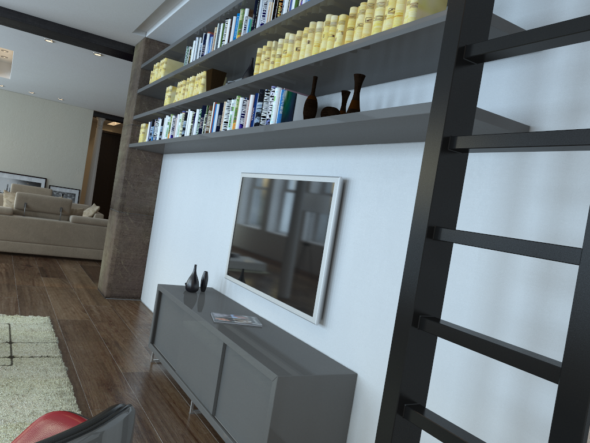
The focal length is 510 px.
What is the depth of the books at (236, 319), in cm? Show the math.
Edges: (211, 317), (260, 322)
Actual span ~ 30.4 cm
Span in pixels = sqrt((260 - 211)**2 + (322 - 317)**2) = 49 px
Distance from the camera = focal length * actual span / span in pixels = 510 * 30.4 / 49 = 316.4 cm
